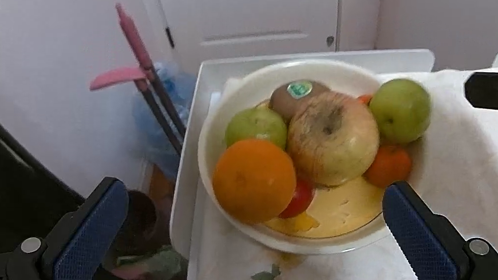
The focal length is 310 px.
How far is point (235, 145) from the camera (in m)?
0.207
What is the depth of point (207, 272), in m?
0.202
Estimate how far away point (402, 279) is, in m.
0.182
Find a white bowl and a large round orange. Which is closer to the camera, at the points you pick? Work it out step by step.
White bowl: at (345, 78), depth ≈ 30.8 cm
Large round orange: at (254, 180), depth ≈ 18.6 cm
Depths: 18.6 < 30.8
Closer: large round orange
